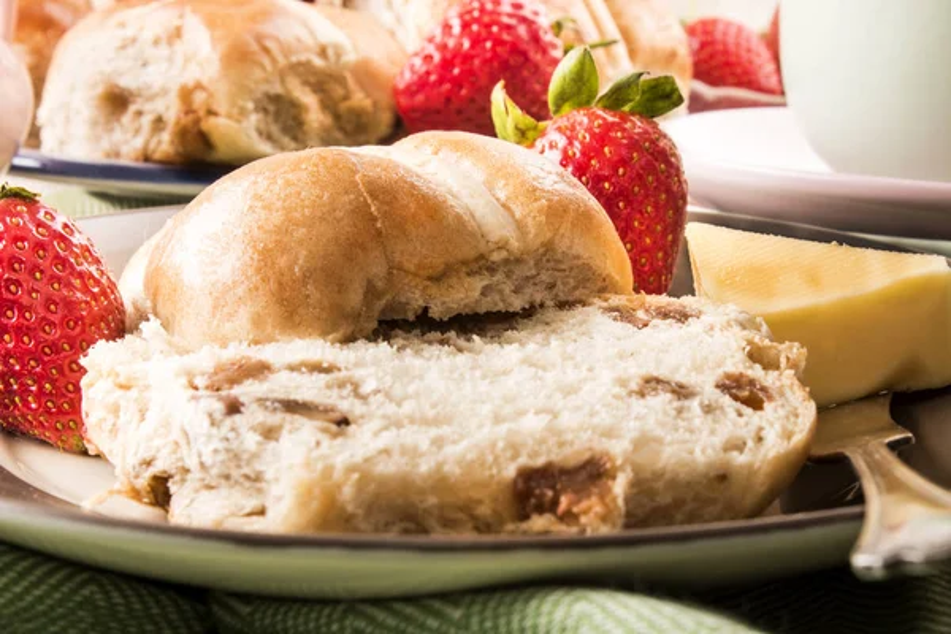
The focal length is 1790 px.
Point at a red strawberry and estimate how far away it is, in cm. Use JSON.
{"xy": [614, 156], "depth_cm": 31.4}
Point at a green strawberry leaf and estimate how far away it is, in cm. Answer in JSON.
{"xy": [642, 95], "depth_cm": 33.0}
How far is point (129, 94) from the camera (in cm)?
41.3
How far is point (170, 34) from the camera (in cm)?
40.6
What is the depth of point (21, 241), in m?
0.270
